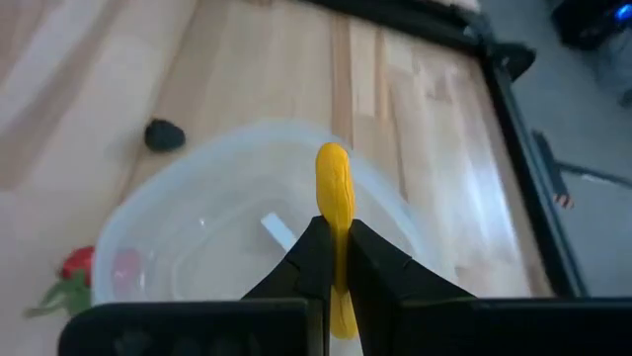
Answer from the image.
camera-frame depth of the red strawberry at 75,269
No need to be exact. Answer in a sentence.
From the lens, the red strawberry at 75,269 is about 16 centimeters away.
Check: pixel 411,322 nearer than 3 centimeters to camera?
no
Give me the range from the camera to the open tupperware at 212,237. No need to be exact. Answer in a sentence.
In this image, the depth of the open tupperware at 212,237 is roughly 21 centimeters.
